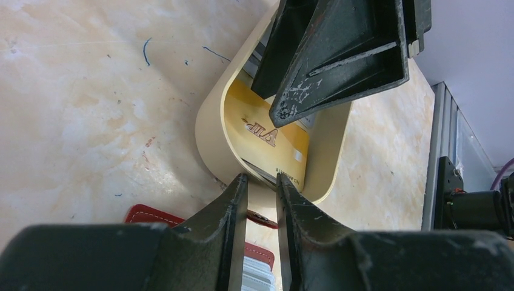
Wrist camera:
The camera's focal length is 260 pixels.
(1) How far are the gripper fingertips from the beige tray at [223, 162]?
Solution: 24 mm
